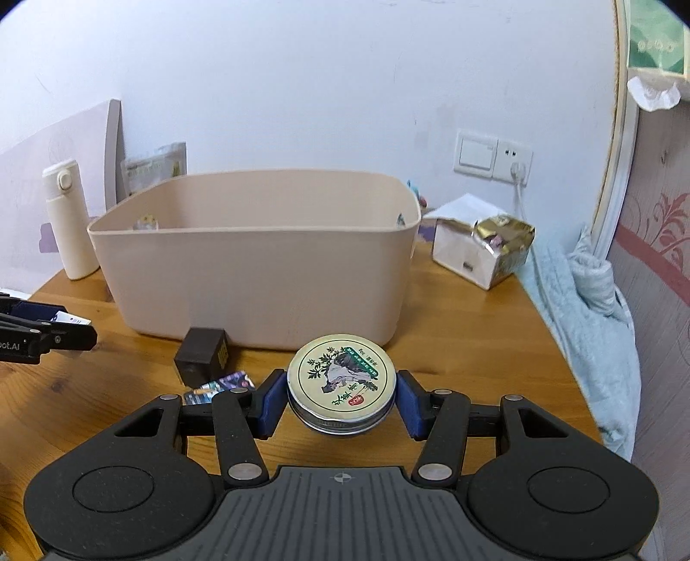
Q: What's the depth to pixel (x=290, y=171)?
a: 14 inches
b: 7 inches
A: a
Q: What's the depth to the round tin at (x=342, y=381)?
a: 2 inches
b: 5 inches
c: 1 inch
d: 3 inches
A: b
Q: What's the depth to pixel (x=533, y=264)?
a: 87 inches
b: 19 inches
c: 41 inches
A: b
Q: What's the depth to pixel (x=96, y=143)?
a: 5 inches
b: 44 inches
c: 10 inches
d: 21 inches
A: d
